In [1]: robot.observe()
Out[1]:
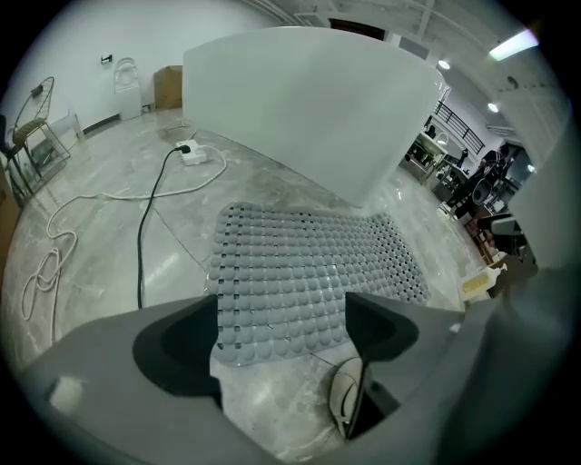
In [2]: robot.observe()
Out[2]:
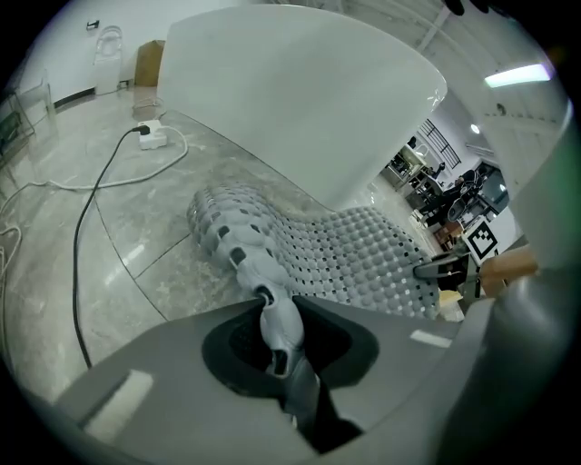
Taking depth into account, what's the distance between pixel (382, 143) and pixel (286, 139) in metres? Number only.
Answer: 0.302
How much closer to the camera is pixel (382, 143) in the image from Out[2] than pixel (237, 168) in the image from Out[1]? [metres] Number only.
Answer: 0.192
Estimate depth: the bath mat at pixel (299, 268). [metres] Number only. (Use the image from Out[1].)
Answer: 0.300
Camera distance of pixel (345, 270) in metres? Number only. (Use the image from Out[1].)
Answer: 0.326
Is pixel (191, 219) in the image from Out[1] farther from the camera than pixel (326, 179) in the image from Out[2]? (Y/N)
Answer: N.
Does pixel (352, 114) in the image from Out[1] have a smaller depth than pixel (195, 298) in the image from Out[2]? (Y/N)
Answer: N.
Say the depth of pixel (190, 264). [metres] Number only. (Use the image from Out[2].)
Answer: 0.203
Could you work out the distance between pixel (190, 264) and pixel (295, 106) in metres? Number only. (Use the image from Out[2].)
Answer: 0.504
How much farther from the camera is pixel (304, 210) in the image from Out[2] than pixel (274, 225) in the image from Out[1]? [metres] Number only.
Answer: 0.077
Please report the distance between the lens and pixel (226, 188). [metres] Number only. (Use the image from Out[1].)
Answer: 0.405
